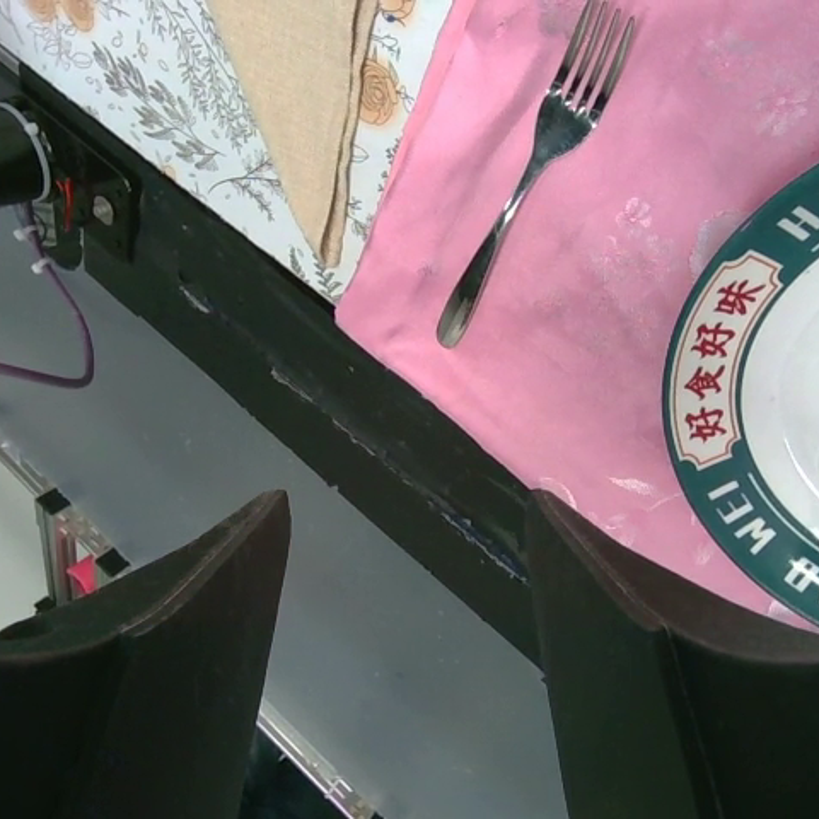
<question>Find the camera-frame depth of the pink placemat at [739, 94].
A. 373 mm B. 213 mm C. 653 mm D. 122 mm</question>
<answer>B</answer>
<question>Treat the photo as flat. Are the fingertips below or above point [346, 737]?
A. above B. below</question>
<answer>A</answer>
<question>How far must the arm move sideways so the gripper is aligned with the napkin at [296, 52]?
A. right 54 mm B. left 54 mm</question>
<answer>B</answer>
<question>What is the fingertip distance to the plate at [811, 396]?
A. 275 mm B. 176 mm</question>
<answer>B</answer>
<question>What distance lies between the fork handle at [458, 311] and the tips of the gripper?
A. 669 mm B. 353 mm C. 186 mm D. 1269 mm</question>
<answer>C</answer>
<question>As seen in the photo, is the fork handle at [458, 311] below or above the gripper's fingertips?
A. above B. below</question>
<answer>A</answer>
